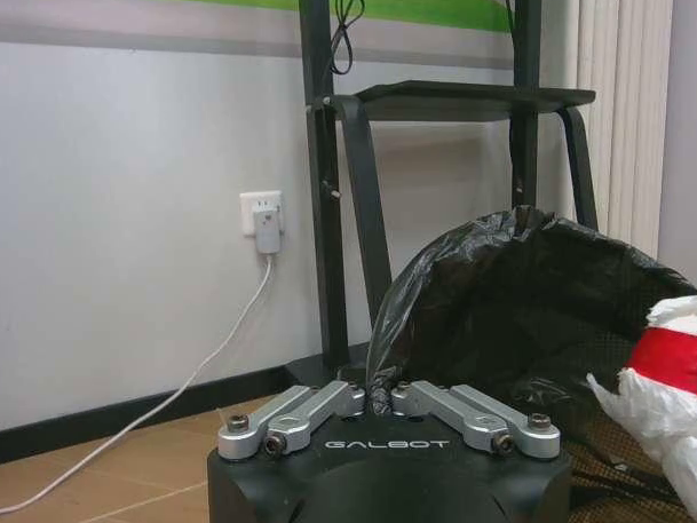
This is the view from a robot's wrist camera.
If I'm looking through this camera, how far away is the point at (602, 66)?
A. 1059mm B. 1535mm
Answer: A
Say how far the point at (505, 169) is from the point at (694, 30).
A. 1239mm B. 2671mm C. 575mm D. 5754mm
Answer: C
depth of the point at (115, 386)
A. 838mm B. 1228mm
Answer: A
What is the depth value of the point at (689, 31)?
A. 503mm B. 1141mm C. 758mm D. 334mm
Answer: B
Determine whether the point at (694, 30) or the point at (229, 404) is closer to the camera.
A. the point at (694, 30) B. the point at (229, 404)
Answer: B
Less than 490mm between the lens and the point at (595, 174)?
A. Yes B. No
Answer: B
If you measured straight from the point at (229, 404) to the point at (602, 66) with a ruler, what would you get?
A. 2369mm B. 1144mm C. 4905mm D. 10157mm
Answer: B
